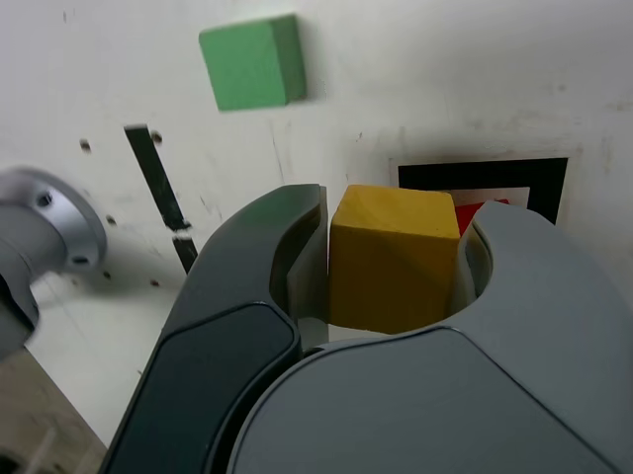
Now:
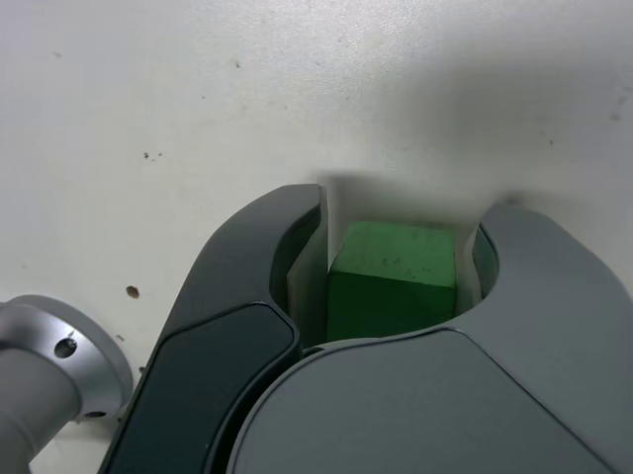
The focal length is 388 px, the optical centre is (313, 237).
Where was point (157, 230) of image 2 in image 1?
[88, 84]
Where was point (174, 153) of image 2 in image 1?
[82, 12]
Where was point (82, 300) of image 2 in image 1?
[52, 164]
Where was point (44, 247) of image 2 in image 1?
[14, 121]
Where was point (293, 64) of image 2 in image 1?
out of view
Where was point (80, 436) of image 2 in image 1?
[79, 298]
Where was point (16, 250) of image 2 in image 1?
out of view
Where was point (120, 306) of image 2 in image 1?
[78, 161]
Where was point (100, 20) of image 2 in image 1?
out of view
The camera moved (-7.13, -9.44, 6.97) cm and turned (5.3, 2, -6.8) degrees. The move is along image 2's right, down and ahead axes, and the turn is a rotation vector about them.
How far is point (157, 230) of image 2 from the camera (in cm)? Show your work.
Match in image 1: (88, 84)
Lens distortion: small
Without the rotation = (88, 84) rotated by (-5.3, -2, 6.8) degrees = (95, 96)
Shift in y = 96 − 230 = -134 px
Pixels from centre = 96 − 237 = -141 px
Depth = (focal length × move down − pixels from centre × move ahead) / shift = (388 × (-9.44) − (-141) × 6.97) / (-134) = (-3662.72 − (-982.77)) / (-134) = -2679.95 / (-134) = 20.0 cm
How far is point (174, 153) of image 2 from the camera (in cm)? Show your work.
Match in image 1: (82, 12)
Lens distortion: small
Without the rotation = (82, 12) rotated by (-5.3, -2, 6.8) degrees = (101, 29)
Shift in y = 29 − 153 = -124 px
Pixels from centre = 29 − 237 = -208 px
Depth = (focal length × move down − pixels from centre × move ahead) / shift = (388 × (-9.44) − (-208) × 6.97) / (-124) = (-3662.72 − (-1449.76)) / (-124) = -2212.96 / (-124) = 17.8 cm
